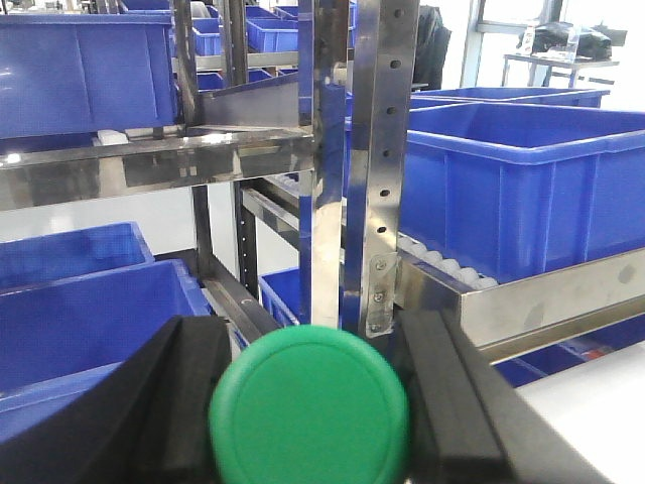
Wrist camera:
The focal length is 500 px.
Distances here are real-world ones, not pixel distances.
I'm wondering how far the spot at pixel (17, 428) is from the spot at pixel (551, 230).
58.7 centimetres.
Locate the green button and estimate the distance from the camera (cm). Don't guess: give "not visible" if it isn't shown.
(309, 404), 8.8 centimetres
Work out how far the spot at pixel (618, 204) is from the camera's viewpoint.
59.2 centimetres.
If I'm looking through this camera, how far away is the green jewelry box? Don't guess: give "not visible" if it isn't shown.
not visible
